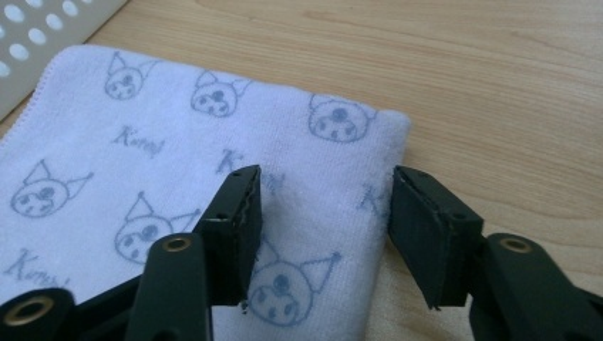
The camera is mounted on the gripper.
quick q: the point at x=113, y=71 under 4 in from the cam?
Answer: no
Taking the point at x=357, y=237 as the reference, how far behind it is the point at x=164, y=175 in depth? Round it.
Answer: 1 in
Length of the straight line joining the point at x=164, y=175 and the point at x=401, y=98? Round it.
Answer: 4 in
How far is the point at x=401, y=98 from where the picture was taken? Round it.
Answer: 6 in
